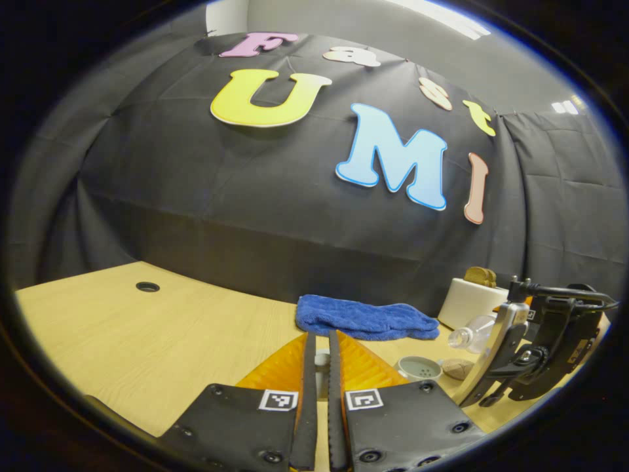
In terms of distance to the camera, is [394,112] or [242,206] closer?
[242,206]

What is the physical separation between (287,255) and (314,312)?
181 mm

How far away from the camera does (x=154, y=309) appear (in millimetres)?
284

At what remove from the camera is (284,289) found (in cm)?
54.2

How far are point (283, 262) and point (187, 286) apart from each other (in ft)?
0.884

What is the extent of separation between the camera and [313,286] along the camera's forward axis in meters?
0.548

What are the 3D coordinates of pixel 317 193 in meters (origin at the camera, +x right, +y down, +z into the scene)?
(0.007, -0.129, 0.542)

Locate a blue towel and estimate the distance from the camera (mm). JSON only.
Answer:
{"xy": [362, 318], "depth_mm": 438}

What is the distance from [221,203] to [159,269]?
29.9 cm

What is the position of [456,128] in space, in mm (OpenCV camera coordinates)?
(584, -517, 614)

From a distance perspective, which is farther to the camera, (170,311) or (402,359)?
(170,311)

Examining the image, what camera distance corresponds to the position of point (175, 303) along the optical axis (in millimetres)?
343

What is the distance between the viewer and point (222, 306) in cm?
40.8

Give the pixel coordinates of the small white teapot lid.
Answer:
(322, 359)

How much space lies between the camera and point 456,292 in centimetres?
52.3

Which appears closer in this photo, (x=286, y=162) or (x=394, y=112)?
(x=286, y=162)

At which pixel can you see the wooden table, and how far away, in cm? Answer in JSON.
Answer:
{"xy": [162, 341], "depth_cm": 20.6}

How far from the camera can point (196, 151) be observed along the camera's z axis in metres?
0.481

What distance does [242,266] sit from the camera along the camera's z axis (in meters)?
0.526

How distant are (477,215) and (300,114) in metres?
0.740
